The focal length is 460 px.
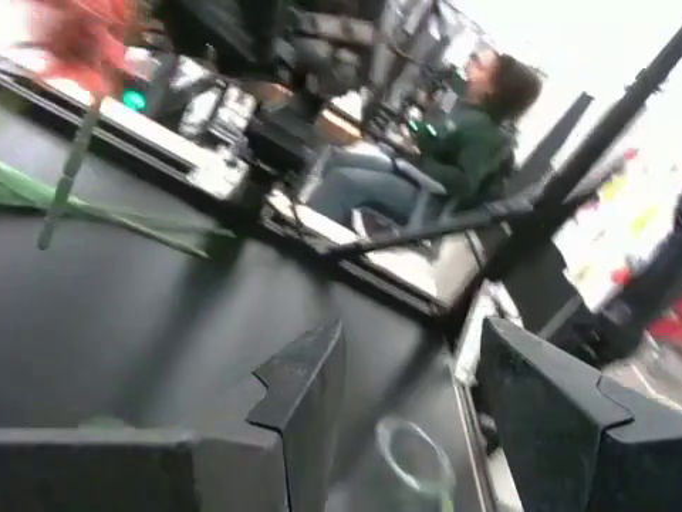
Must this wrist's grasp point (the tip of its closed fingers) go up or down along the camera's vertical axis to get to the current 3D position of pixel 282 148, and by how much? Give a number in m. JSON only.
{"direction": "up", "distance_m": 0.156}

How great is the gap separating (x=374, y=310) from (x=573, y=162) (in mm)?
342

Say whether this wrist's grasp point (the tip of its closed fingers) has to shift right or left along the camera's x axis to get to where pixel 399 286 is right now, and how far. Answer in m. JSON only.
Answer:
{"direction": "right", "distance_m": 0.079}

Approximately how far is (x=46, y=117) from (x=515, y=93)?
6.228ft

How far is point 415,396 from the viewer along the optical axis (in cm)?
54.8

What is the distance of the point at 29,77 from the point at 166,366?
19.51 inches

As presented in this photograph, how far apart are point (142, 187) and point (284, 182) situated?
0.180m

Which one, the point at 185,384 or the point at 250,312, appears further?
the point at 250,312

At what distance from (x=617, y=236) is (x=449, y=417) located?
9.593 ft

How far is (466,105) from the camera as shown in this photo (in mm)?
2094

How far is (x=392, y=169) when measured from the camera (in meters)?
2.166

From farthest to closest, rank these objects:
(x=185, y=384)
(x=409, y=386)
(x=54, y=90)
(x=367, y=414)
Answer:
(x=54, y=90)
(x=409, y=386)
(x=367, y=414)
(x=185, y=384)

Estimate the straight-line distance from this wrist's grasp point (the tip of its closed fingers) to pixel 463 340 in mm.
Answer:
609

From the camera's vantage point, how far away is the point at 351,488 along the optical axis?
397 millimetres

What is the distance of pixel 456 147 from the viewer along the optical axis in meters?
2.051

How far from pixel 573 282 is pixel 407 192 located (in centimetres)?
163.1

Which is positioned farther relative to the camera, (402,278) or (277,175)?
(402,278)

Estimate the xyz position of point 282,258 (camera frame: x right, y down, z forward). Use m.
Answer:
(-0.080, 0.003, 0.649)

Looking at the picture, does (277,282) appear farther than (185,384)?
Yes

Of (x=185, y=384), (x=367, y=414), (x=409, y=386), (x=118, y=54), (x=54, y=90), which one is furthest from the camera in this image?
(x=54, y=90)

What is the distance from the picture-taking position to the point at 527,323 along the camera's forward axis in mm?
3289

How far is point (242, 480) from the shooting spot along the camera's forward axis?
43mm

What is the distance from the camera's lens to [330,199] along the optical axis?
2.228m

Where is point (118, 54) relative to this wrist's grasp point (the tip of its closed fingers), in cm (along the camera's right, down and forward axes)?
(-15.9, -14.7, 19.4)

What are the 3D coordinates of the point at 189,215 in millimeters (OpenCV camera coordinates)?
(-195, -53, 616)

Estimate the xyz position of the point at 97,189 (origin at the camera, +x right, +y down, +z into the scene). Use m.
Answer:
(-0.282, -0.077, 0.556)

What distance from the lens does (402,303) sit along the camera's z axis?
0.721 m
